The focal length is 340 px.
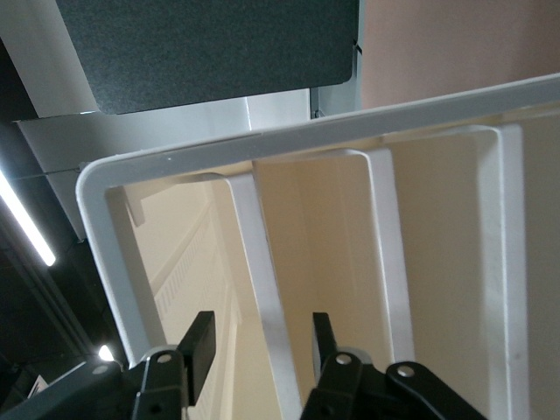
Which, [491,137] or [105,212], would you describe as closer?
[105,212]

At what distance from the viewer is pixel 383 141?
171mm

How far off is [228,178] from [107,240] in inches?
2.41

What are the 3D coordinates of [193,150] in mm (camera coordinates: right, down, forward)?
(-39, -28, 147)

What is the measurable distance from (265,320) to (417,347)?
0.148 metres

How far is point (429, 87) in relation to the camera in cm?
39.6

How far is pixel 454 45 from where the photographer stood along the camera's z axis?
1.113ft

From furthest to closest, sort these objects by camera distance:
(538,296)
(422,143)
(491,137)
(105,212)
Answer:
(538,296)
(422,143)
(491,137)
(105,212)

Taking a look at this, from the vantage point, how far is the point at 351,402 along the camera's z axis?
0.288 feet

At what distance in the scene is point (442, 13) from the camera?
13.79 inches

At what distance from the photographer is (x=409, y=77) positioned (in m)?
0.438

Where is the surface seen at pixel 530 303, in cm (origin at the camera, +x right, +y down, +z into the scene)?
(18.2, 6.6, 24.6)

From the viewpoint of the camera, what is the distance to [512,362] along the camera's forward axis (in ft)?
0.639

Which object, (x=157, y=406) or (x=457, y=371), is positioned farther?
(x=457, y=371)

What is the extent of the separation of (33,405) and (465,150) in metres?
0.220

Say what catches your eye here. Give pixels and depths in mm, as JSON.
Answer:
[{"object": "white ridge", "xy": [255, 254], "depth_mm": 161}]

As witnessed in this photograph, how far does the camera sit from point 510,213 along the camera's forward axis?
0.578 feet

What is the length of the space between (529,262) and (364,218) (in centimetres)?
14.2
